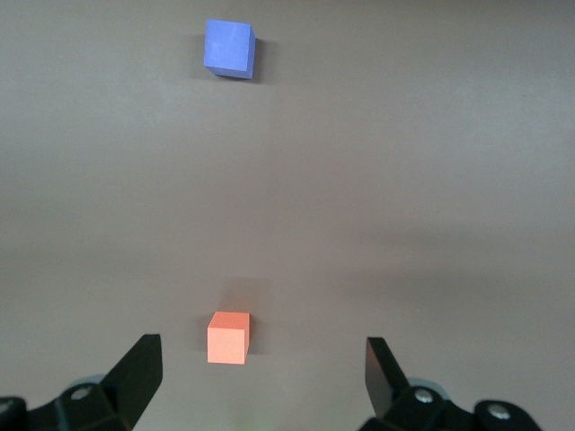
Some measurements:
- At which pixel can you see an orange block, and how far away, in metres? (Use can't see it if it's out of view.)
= [228, 337], 0.56 m
